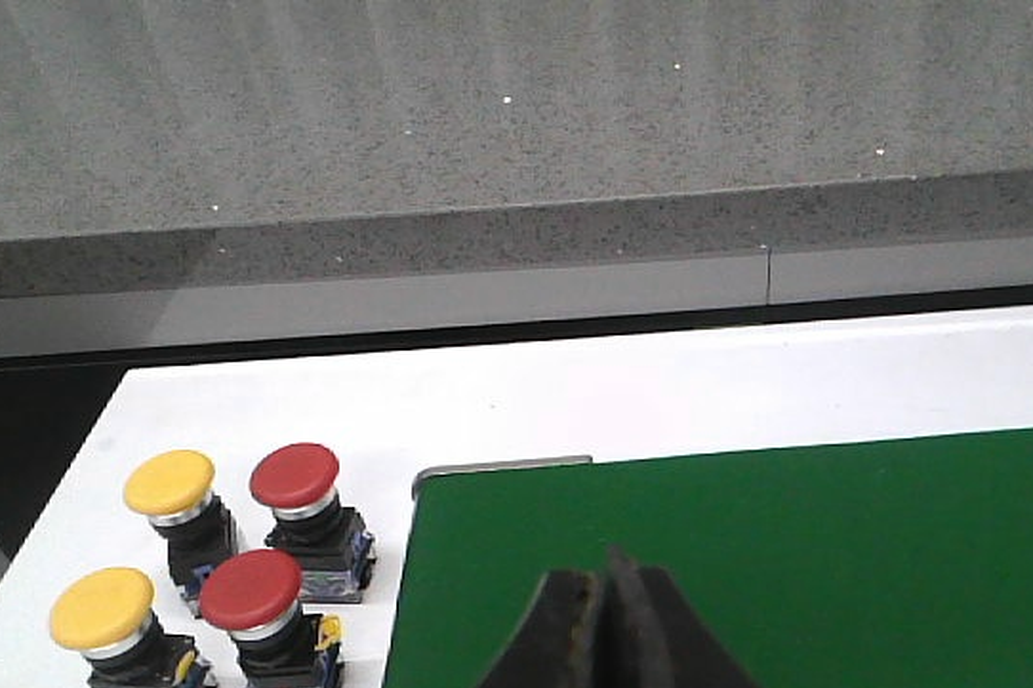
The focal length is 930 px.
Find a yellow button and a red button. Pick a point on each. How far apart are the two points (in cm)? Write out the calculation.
Yellow button: pixel (105, 605), depth ≈ 35.7 cm
Red button: pixel (296, 475), depth ≈ 40.7 cm
Offset in the image plane ≈ 7.2 cm
Depth offset = 40.7 − 35.7 = 5.0 cm
Distance = √(offset in the image plane² + depth offset²) = √(7.2² + 5.0²) = 8.8 cm
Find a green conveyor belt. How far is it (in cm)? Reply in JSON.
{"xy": [951, 601], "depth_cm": 33.6}
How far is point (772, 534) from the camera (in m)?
0.367
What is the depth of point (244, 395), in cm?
57.8
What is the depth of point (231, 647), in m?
0.431
